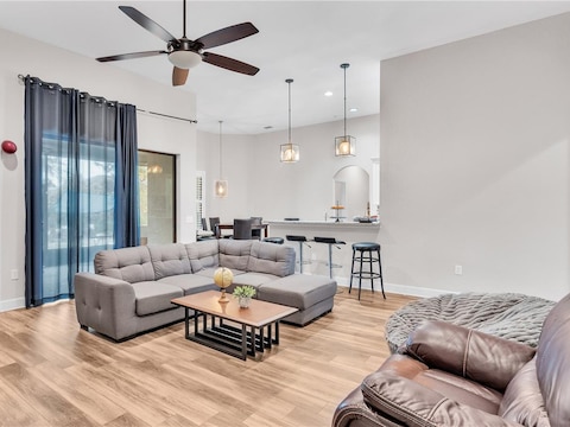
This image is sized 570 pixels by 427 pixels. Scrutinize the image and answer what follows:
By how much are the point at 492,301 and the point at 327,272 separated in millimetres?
3585

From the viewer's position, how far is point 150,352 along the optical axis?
310cm

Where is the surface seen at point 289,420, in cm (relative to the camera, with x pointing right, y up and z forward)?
(2, -128, 221)

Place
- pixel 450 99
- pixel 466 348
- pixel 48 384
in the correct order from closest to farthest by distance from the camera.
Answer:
pixel 466 348 → pixel 48 384 → pixel 450 99

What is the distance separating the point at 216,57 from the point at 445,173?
3510 mm

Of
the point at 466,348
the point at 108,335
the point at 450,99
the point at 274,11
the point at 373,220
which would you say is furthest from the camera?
the point at 373,220

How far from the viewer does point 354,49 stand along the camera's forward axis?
5001 millimetres

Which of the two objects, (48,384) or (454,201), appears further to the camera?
(454,201)

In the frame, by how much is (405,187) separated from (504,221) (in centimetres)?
129

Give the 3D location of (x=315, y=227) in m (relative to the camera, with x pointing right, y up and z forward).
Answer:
(0.51, -0.24, 6.28)

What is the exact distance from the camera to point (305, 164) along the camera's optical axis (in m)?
9.38

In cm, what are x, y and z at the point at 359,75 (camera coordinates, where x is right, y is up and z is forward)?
(120, 228, 598)

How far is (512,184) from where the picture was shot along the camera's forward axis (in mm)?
4711

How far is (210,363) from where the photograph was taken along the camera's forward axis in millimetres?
2929

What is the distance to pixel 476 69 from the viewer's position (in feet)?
16.0

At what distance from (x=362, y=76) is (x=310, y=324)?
4.18 meters

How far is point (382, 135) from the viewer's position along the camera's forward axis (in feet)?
18.3

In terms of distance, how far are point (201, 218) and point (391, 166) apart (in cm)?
578

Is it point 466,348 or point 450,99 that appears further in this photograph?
point 450,99

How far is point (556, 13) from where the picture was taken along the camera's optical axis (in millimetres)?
4361

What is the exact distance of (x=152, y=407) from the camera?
2264mm

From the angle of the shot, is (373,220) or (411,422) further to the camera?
(373,220)

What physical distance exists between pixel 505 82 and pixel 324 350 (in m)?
4.02
